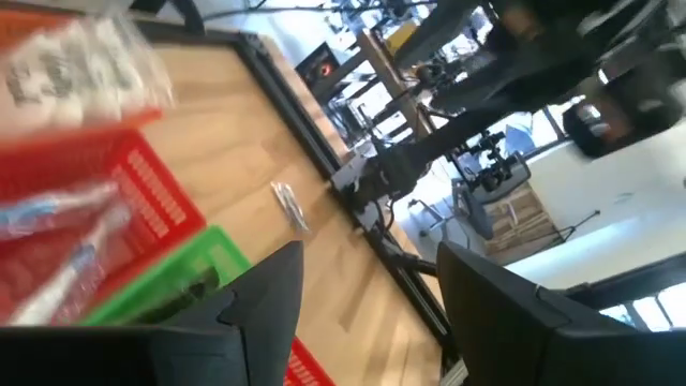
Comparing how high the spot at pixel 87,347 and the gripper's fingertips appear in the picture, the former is lower.
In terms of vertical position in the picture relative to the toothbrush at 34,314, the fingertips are further up.
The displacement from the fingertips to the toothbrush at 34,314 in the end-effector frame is 18.4 centimetres to the left, 7.3 centimetres down and 6.1 centimetres forward.
